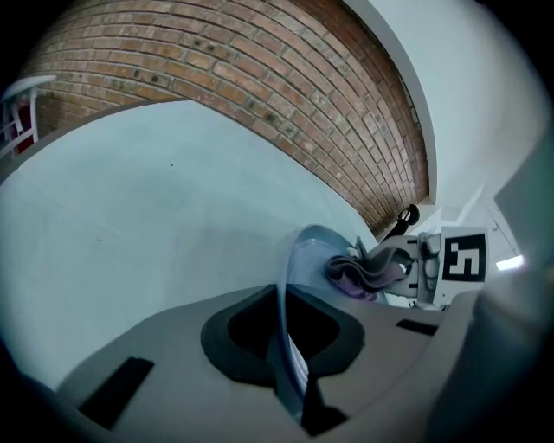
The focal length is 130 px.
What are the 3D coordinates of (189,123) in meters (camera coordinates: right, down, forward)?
(-0.198, -0.218, 0.218)

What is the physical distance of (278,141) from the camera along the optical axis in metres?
0.51

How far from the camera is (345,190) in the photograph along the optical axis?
2.458ft

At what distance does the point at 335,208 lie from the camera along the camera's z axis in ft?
1.57

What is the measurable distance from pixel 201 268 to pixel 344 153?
0.72 metres

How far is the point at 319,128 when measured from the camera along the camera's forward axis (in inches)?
18.82

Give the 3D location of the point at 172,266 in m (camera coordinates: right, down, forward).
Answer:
(-0.079, 0.035, 0.080)

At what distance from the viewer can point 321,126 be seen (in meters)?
0.47

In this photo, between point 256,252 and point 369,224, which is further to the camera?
point 369,224

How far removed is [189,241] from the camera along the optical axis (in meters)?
0.10

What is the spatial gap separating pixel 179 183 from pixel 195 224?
0.189 ft

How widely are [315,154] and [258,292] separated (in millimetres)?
630

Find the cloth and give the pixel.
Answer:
[363,272]

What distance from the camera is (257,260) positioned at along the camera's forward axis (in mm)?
134

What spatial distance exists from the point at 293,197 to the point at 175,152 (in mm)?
238

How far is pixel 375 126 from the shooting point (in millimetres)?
467

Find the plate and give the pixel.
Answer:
(305,256)

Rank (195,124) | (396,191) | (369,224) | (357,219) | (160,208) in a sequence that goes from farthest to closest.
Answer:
(369,224) → (396,191) → (357,219) → (195,124) → (160,208)

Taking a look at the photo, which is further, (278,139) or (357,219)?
(357,219)
